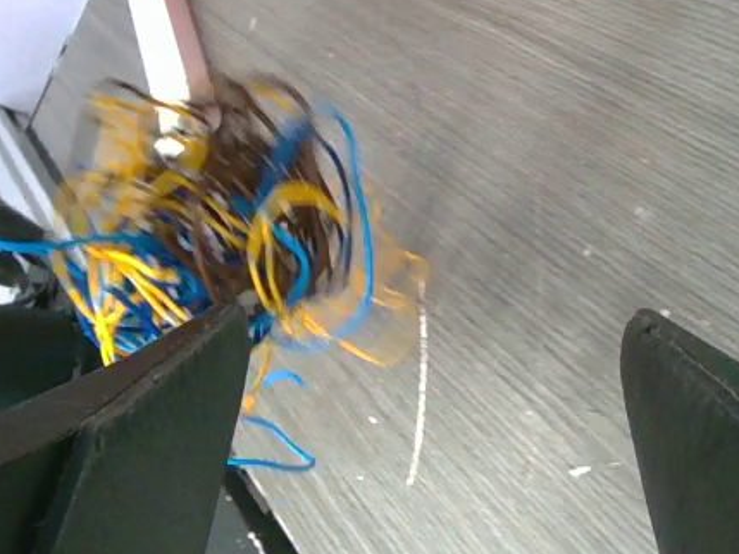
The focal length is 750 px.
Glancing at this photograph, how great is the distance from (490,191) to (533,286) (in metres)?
0.042

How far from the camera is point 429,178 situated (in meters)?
0.303

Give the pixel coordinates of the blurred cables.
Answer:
(214,224)

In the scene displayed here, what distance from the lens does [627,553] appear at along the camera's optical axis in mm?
224

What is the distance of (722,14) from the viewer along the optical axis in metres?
0.224

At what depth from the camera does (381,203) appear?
1.050ft

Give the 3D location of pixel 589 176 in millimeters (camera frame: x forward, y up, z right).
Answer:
(251, 35, 77)

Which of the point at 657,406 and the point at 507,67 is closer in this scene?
the point at 657,406

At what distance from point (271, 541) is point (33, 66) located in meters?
0.505

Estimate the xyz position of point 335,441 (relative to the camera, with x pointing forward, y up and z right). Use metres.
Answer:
(0.318, -0.068, -0.013)

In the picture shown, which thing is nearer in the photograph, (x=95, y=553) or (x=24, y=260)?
(x=95, y=553)

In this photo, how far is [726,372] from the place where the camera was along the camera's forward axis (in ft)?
0.333

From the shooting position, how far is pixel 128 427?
0.099 metres

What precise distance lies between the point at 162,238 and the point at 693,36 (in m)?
0.176

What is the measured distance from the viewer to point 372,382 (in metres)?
0.308

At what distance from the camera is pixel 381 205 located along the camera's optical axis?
32.0 centimetres

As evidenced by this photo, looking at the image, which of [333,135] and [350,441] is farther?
[333,135]

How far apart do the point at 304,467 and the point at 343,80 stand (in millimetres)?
176
